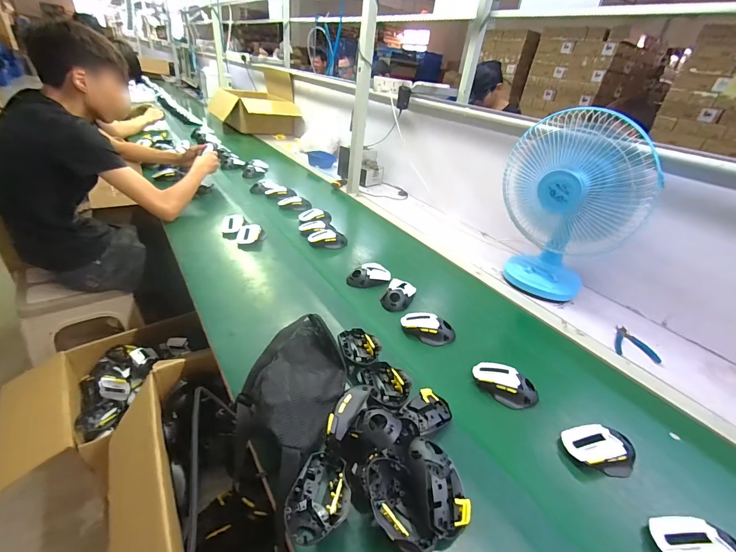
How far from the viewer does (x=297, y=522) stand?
0.426 meters

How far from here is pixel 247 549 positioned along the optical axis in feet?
2.043

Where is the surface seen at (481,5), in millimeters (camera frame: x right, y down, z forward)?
(431, -1033, 1318)

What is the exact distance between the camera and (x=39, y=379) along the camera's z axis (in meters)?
0.873

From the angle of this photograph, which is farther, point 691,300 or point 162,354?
point 162,354

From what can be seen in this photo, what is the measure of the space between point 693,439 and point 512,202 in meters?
0.593

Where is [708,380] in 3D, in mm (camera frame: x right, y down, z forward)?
(703, 216, 714)

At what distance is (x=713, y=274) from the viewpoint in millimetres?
800

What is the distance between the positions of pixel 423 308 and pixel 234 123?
165.7 centimetres

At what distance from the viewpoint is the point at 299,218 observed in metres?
1.137

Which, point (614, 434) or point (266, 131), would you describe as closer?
point (614, 434)

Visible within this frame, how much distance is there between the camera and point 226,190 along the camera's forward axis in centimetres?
132.1

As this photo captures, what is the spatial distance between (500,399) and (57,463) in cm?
127.5

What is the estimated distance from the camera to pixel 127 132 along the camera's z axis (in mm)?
1781

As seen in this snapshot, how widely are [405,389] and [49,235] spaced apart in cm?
111.7

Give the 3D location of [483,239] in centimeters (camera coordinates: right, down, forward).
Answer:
(38.7, -12.1, 116.2)

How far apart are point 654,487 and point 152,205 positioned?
4.229 ft

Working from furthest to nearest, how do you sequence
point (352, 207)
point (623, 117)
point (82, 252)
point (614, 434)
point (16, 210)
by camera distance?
point (352, 207) → point (82, 252) → point (16, 210) → point (623, 117) → point (614, 434)

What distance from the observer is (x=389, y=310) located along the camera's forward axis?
2.661ft

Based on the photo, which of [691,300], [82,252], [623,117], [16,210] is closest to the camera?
[623,117]

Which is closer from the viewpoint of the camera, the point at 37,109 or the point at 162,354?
the point at 37,109

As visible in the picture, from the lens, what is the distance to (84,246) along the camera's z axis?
1.065 metres

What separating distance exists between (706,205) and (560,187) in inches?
12.14
